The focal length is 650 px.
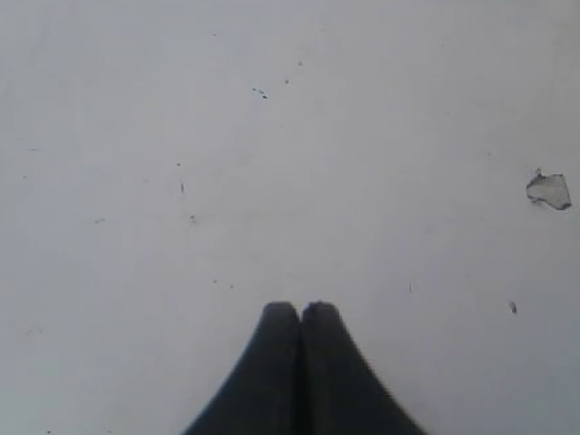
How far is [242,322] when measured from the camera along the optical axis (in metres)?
0.253

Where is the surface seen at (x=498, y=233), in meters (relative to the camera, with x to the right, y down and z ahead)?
(0.094, 0.007, 0.297)

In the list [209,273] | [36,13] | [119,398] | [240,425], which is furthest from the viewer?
[36,13]

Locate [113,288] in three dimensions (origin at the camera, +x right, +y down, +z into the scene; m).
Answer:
(-0.067, 0.027, 0.253)

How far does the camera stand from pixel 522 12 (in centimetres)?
40.0

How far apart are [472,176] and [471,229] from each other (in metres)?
0.032

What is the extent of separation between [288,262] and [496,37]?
0.207 meters

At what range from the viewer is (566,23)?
40.0 cm

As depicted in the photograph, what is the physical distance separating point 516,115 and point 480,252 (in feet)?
0.313

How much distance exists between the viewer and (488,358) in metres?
0.261

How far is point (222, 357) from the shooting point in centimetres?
24.4

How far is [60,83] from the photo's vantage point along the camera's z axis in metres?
0.307

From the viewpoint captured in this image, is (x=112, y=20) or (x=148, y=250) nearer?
(x=148, y=250)

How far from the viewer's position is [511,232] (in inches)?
11.78

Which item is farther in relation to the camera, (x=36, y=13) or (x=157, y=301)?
(x=36, y=13)

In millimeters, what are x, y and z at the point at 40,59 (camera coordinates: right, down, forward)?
(-120, -77, 314)

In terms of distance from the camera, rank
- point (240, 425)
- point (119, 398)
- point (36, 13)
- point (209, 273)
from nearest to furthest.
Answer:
point (240, 425), point (119, 398), point (209, 273), point (36, 13)

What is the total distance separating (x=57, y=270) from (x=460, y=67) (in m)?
0.237

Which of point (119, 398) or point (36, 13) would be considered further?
point (36, 13)

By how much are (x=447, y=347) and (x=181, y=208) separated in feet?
0.400

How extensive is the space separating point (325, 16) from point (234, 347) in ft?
0.677

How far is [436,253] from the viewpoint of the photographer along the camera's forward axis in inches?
11.25

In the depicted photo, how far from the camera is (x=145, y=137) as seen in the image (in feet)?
0.972
